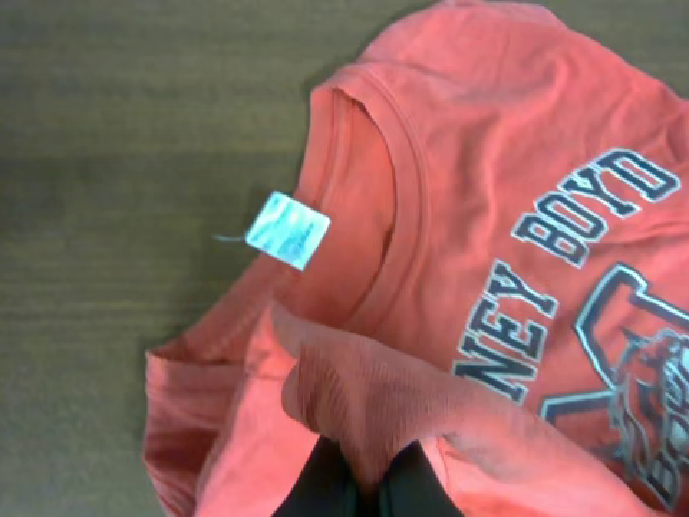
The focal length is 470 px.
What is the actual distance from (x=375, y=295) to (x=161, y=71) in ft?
0.600

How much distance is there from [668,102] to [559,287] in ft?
0.463

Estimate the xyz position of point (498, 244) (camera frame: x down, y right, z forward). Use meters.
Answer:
(-0.008, 0.091, 0.270)

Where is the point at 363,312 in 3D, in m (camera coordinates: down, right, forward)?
(0.030, 0.011, 0.258)

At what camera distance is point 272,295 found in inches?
9.98

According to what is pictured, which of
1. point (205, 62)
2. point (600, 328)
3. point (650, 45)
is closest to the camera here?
point (600, 328)

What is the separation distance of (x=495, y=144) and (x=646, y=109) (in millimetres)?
104

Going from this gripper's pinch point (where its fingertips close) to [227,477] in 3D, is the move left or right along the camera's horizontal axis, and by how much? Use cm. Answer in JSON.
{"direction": "left", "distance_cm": 5.7}

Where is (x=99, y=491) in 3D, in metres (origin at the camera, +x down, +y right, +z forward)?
(0.114, -0.119, 0.233)

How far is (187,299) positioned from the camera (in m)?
0.255

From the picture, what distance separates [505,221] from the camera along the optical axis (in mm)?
273

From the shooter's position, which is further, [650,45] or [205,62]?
[650,45]

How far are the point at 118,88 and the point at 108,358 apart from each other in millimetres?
154

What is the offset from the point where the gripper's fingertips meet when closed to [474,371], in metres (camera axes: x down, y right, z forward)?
(0.028, 0.067, 0.158)

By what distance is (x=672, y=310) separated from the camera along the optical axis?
0.271 meters

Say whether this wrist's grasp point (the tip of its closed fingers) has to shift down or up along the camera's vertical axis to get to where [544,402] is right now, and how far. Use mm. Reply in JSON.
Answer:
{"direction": "down", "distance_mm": 47}

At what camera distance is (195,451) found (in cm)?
23.1

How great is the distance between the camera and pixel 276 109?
0.282 meters

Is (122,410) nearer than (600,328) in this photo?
Yes

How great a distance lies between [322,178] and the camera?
0.274m

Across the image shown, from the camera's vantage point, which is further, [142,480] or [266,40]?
[266,40]

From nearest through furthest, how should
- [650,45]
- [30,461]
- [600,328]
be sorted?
[30,461] < [600,328] < [650,45]

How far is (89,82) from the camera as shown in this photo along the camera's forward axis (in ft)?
0.909

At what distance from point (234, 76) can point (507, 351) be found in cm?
22.7

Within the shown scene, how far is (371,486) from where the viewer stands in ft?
0.227

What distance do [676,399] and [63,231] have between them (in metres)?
0.359

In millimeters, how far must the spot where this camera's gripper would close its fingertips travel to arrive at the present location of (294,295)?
166
